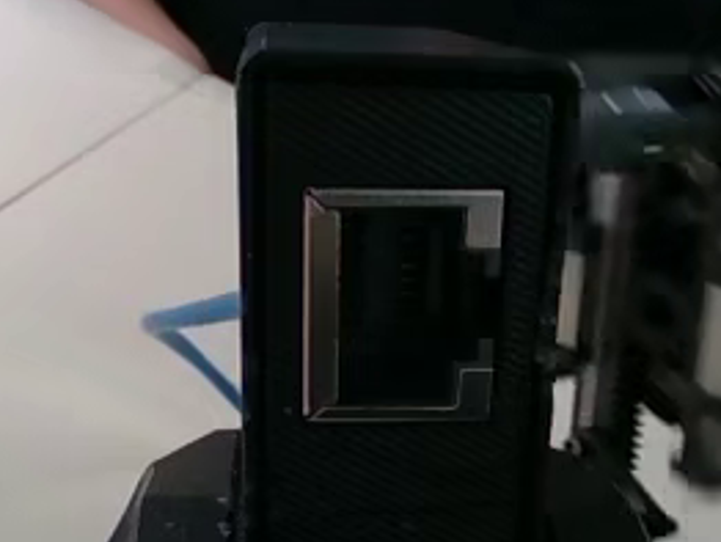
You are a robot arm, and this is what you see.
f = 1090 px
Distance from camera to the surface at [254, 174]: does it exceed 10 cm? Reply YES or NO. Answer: NO
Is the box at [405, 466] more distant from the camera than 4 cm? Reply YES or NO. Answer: YES
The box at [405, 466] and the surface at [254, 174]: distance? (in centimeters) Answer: About 2.2 cm
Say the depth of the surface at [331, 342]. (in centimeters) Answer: About 7.1 cm
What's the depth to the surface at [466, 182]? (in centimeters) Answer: About 7.2 cm
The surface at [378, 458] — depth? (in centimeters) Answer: About 7.2 cm
